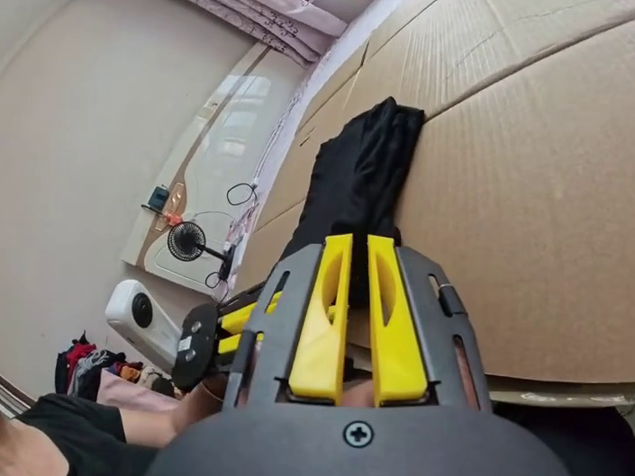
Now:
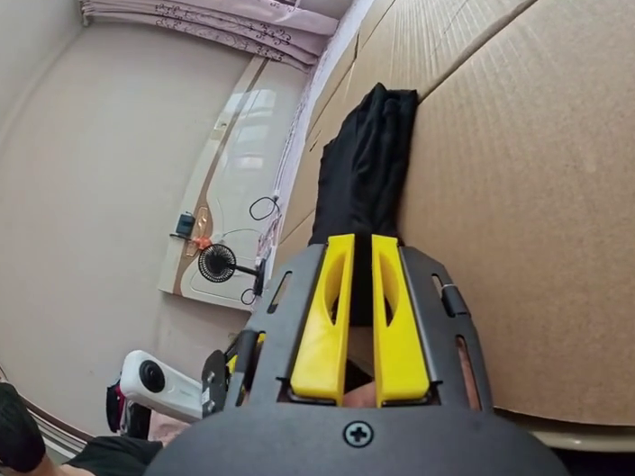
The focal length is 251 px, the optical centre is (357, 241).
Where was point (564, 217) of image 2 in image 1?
[535, 228]
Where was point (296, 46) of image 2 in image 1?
[301, 40]
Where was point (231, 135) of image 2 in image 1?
[220, 116]
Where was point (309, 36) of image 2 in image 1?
[315, 33]
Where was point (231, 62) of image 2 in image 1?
[233, 43]
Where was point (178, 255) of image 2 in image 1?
[147, 228]
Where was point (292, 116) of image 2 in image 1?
[283, 109]
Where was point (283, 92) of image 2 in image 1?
[278, 83]
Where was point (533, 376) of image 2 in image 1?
[504, 346]
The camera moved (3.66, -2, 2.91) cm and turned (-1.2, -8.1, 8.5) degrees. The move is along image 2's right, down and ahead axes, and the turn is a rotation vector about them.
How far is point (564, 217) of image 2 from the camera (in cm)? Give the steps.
Same point in image 1: (535, 228)
Lens distortion: too large to triangulate
Estimated depth: about 11.0 cm
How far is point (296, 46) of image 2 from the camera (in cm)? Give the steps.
Same point in image 1: (301, 40)
Lens distortion: too large to triangulate
Estimated depth: about 188.3 cm
